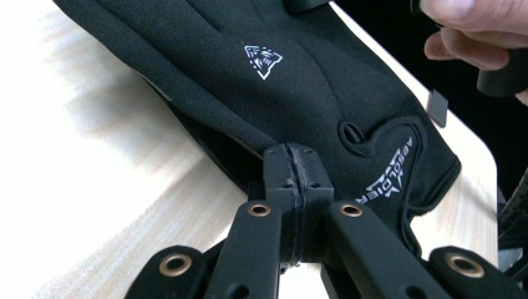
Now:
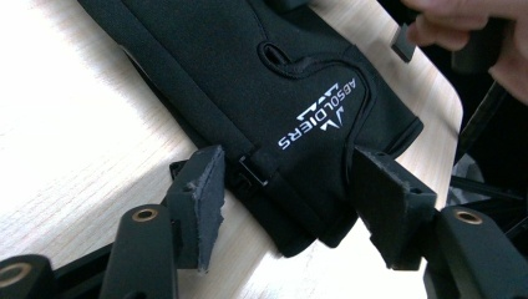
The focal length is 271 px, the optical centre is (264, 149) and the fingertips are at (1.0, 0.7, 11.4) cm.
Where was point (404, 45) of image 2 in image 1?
[437, 111]
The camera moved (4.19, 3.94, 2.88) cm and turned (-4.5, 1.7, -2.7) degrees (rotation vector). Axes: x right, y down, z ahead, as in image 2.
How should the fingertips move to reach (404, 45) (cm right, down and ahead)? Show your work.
In image 1: (437, 111)
Lens distortion: small
Without the rotation = (437, 111) rotated by (4.5, -1.7, 2.7) degrees = (430, 98)
Shift in y = 98 - 45 = 53 px
Pixels from centre = 98 - 149 = -51 px
Depth = (focal length * move down - pixels from centre * move ahead) / shift = (271 * 3.94 - (-51) * 2.88) / 53 = (1067.74 - (-146.88)) / 53 = 1214.62 / 53 = 22.9 cm
Right of the camera = (x - centre x) * depth / focal length = (404 - 264) * 22.9 / 271 = 11.8 cm
Down from the camera = (y - centre y) * depth / focal length = (45 - 149) * 22.9 / 271 = -8.8 cm
Offset = (right, down, depth) - fingertips = (11.8, -8.8, 22.9) - (1.0, 0.7, 11.4) = (10.8, -9.5, 11.5) cm
Between the fingers? no
